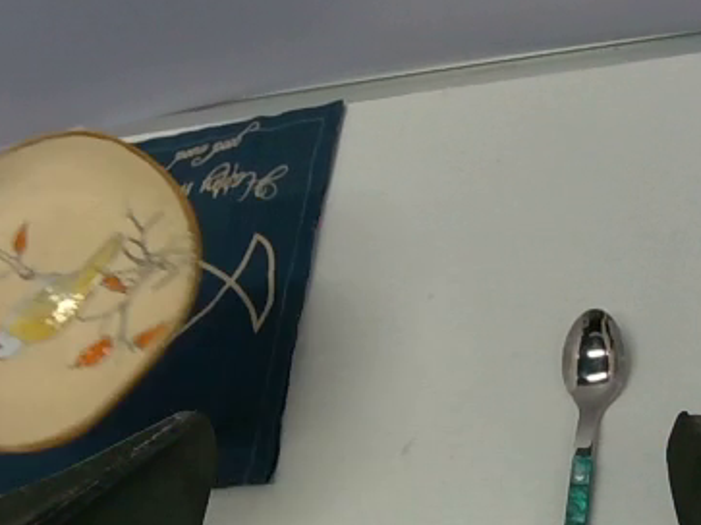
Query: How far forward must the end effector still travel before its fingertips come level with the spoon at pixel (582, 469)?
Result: 6.1 inches
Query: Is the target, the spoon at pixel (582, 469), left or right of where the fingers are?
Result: right
